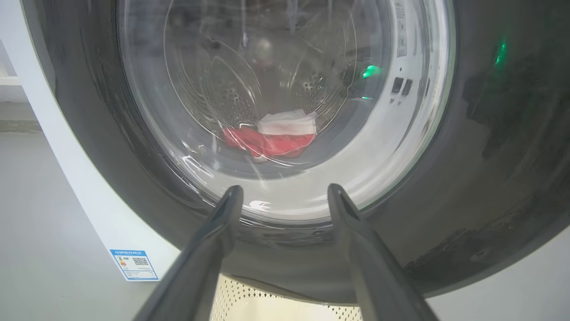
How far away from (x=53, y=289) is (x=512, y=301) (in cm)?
107.3

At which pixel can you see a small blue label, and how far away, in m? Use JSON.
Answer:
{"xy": [134, 264], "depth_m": 0.424}

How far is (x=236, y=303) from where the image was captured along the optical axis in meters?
0.44

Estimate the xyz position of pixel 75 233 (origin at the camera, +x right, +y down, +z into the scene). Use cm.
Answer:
(-56.7, 20.7, 55.6)

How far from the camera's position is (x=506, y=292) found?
0.50m

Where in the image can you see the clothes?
[266,141]

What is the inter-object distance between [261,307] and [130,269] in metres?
0.28

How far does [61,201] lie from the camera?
0.62m

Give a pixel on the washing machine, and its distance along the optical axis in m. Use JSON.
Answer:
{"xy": [67, 169], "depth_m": 0.290}

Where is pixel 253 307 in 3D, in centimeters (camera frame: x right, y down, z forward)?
(-6.7, 31.6, 44.9)

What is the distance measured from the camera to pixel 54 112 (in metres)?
0.24

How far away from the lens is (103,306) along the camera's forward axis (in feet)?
1.40

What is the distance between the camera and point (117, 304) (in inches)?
17.05

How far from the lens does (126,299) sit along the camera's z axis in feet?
1.45

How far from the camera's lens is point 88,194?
318 millimetres
